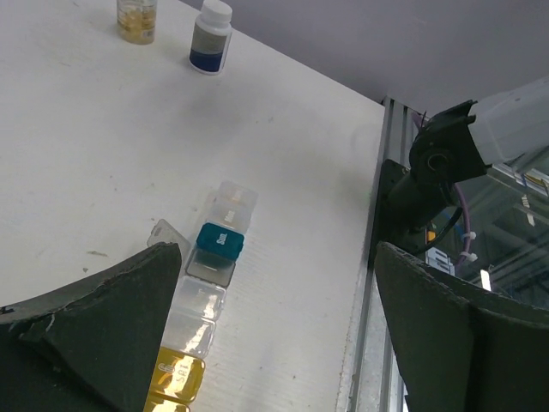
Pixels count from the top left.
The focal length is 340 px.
Q1. Give the depth of the surface at <438, 182> relative to the camera. Give it in millimetres. A rough figure will do. Say it as you would aloud.
A1. three hundred fifty-five millimetres

Q2. In this picture, how far from the camera is the surface at <347, 366> in millimetres? A rough figure will do. Say it as you would aloud.
A2. two hundred ninety-eight millimetres

Q3. In this picture, how far from the camera is the surface at <211, 110> in millimetres? A rough figure will do. Say it as you would aloud.
A3. four hundred forty-three millimetres

Q4. Camera distance of the surface at <533, 54> in millimetres? A rough figure will do. Say it as you would aloud.
A4. five hundred forty-four millimetres

Q5. The surface at <138, 270> or the surface at <428, 212>: which one is nearer the camera?
A5. the surface at <138, 270>

Q6. Give me the depth of the surface at <383, 14>. Give it in millimetres. A rough figure will do. Say it as you would aloud.
A6. five hundred sixty-four millimetres

Q7. I want to know how far the surface at <211, 110> is from the surface at <138, 270>. Give it in millimetres. A rough figure will do. Say it as you would aloud.
A7. three hundred sixty-nine millimetres

